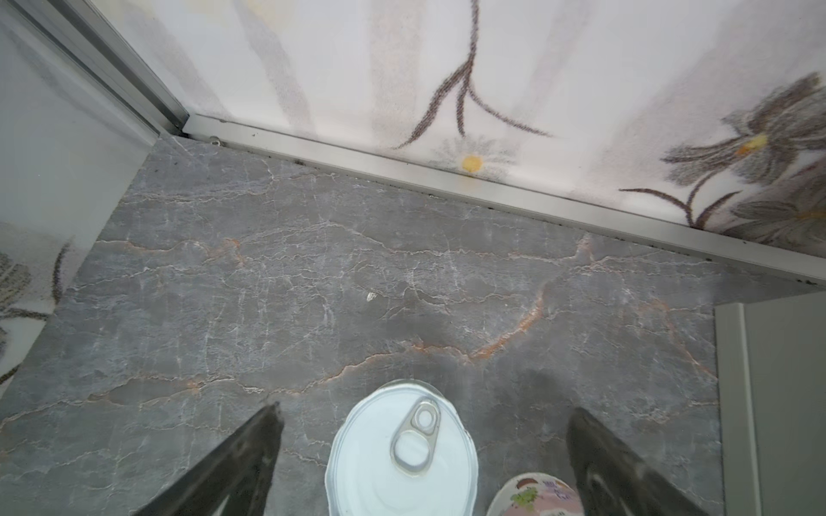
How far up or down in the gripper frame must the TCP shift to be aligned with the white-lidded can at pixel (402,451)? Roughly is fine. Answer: Down: 60 mm
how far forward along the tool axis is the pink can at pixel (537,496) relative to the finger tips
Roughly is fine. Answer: 29 mm
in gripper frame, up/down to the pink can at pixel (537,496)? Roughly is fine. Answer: Down: 107 mm
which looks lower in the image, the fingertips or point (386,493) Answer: Point (386,493)
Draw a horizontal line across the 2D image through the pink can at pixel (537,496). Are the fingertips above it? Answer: Yes
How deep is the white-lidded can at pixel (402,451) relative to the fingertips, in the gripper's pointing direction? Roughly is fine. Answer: 27 mm
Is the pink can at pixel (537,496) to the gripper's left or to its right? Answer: Right
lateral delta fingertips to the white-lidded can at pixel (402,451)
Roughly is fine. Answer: Left: 9 mm
